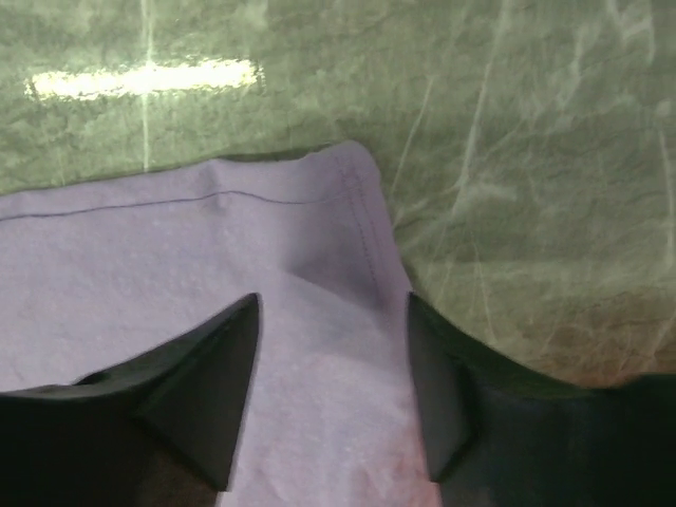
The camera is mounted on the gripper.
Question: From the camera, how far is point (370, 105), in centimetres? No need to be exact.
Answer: 14

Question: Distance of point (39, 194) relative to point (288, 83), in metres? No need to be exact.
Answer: 0.11

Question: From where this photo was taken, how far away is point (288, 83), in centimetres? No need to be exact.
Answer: 14

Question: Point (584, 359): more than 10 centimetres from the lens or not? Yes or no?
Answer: yes

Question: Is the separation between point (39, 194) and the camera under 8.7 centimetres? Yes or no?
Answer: no

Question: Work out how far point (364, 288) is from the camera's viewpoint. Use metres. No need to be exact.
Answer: 0.18

